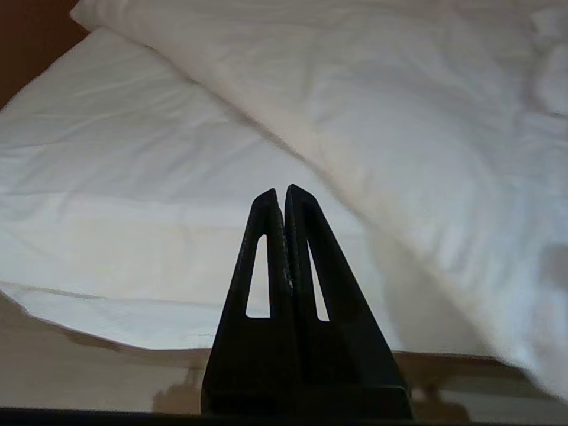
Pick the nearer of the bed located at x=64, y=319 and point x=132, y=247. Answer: point x=132, y=247
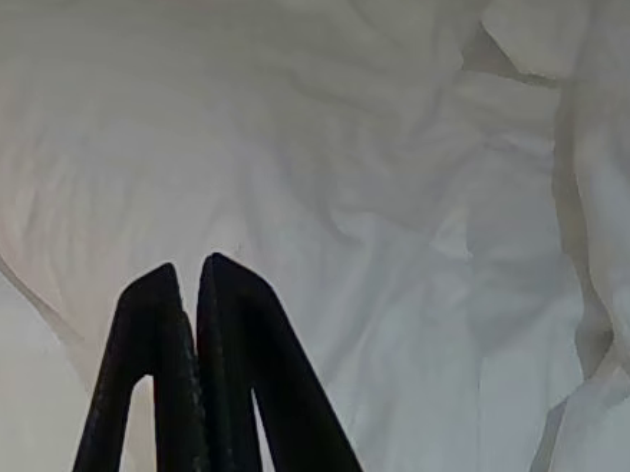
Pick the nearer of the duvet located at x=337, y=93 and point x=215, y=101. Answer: point x=215, y=101
